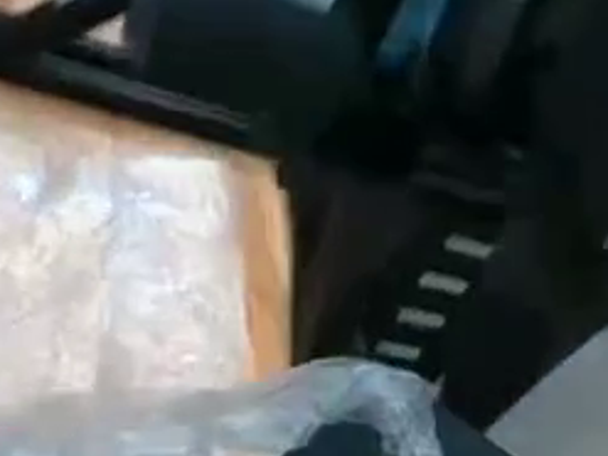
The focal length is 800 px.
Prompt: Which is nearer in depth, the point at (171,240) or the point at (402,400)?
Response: The point at (402,400)

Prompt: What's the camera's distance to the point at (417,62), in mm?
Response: Around 178 mm

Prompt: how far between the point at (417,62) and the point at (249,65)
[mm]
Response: Around 39 mm

